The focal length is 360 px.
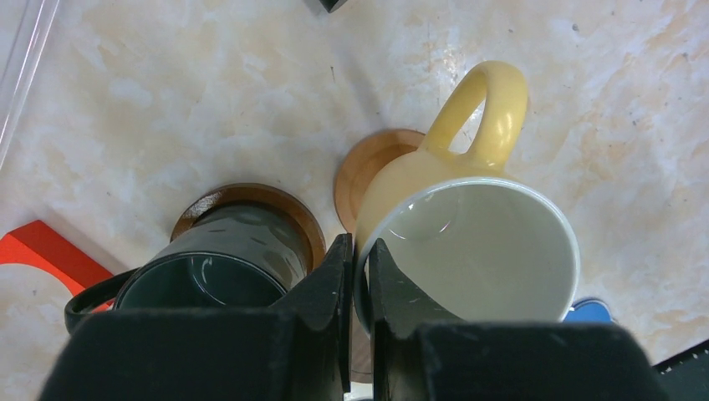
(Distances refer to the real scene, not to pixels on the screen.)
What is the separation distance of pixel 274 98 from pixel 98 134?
11.8 centimetres

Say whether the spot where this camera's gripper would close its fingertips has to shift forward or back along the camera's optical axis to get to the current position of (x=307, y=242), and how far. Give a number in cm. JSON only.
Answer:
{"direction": "forward", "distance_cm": 10.2}

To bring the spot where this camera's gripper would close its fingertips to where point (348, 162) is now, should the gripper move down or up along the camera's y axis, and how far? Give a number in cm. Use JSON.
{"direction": "up", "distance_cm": 4.5}

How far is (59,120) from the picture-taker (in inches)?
9.04

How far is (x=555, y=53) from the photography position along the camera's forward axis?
0.240 meters

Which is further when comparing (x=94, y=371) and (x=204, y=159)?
(x=204, y=159)

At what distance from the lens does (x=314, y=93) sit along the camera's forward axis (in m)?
0.237

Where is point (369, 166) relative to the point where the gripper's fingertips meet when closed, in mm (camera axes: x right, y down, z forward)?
(6, -43, 99)

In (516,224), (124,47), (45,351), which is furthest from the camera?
(45,351)

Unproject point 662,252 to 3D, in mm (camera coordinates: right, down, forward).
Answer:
(246, 43, 291)

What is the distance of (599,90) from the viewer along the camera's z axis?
0.819 feet

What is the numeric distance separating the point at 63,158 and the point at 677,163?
1.435ft

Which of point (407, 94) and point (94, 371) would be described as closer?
point (94, 371)

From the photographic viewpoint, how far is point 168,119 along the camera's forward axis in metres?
0.234

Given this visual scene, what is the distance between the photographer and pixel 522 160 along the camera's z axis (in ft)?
0.853

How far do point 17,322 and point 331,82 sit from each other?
0.292 metres

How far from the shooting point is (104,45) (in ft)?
0.721

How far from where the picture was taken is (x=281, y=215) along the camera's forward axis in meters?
0.241

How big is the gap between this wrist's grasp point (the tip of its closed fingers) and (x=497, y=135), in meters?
0.068

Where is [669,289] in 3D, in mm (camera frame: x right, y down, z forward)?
(261, 75, 302)

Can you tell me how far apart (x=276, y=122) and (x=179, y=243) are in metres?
0.103

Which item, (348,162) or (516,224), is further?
(348,162)

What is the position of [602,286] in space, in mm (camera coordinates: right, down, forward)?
(200, 72, 296)

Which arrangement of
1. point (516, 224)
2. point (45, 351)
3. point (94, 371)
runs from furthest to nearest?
point (45, 351) → point (516, 224) → point (94, 371)

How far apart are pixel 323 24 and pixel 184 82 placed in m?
0.096

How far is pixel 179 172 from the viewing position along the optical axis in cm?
24.5

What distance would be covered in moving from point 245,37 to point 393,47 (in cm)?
9.3
